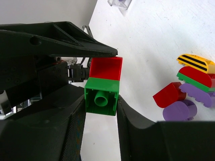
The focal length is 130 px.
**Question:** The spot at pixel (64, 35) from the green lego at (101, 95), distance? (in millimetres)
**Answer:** They're about 82 mm apart.

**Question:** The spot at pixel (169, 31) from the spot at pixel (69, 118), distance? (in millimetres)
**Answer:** They're about 323 mm apart.

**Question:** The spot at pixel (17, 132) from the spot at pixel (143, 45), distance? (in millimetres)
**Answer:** They're about 396 mm apart.

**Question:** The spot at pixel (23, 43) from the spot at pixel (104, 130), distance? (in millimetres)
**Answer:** They're about 561 mm apart.

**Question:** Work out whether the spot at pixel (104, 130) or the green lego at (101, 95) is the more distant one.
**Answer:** The spot at pixel (104, 130) is further.

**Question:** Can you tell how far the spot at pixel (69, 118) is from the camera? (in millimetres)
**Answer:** Depth: 83 mm.

